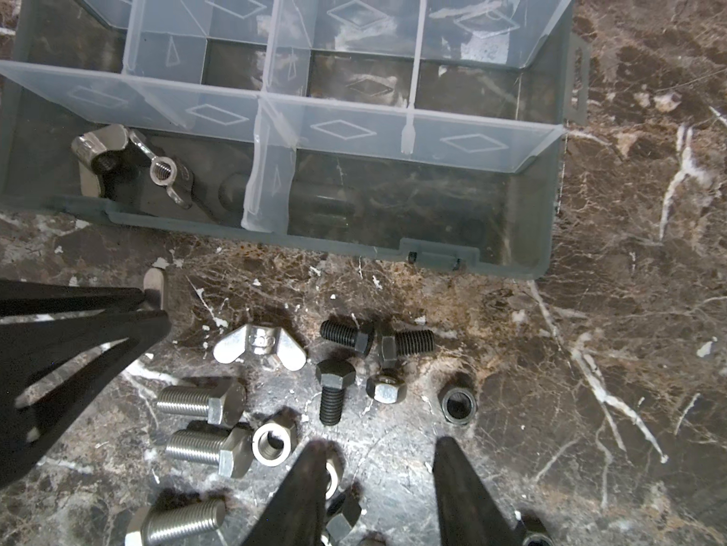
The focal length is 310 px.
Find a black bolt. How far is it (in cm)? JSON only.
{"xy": [336, 332], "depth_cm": 19.2}
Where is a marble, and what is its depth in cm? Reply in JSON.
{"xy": [647, 364], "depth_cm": 19.4}
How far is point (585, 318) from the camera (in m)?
0.197
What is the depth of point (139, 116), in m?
0.194
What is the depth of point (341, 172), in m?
0.208
